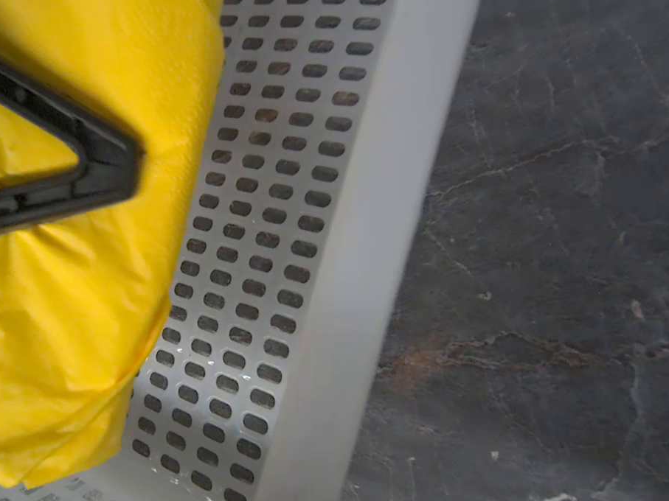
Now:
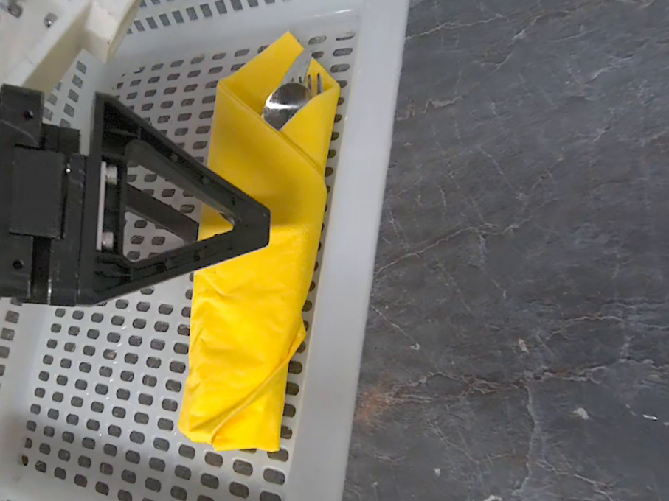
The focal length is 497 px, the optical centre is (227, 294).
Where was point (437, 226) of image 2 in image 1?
[537, 136]
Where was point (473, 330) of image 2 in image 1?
[569, 282]
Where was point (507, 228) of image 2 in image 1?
[639, 145]
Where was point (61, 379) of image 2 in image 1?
hidden
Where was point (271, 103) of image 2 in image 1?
moved
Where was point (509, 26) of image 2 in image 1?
out of view
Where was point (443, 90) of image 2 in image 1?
out of view
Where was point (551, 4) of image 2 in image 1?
out of view
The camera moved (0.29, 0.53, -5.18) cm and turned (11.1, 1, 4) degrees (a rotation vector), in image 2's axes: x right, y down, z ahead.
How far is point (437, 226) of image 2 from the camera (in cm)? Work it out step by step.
Match in image 1: (537, 136)
Lens distortion: small, but non-square pixels can throw off triangulation
Estimated depth: about 22.8 cm
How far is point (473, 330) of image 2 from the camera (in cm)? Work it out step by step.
Match in image 1: (569, 282)
Lens distortion: small
Without the rotation = (569, 282) rotated by (-11.1, -1, -4) degrees = (561, 355)
Shift in x = 561 - 473 = 88 px
Pixels from centre = 561 - 227 = 334 px
Depth = (focal length * move right - pixels from centre * move ahead) / shift = (497 * 0.29 - 334 * (-5.18)) / 88 = (144.13 - (-1730.12)) / 88 = 1874.25 / 88 = 21.3 cm
